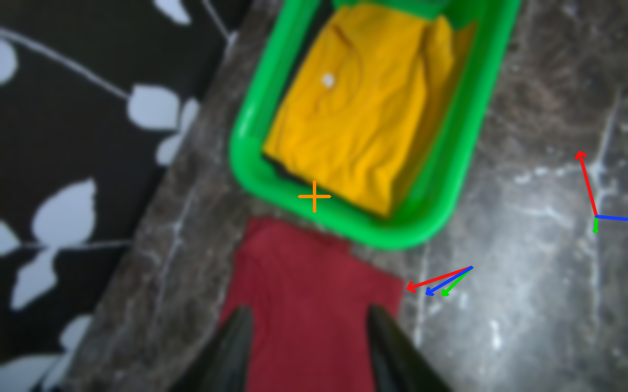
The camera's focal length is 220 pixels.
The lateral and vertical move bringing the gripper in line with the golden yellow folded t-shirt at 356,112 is six centimetres to the right and four centimetres up.
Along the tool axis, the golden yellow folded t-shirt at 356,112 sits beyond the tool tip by twenty-five centimetres.
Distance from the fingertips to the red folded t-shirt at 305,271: twenty-three centimetres.
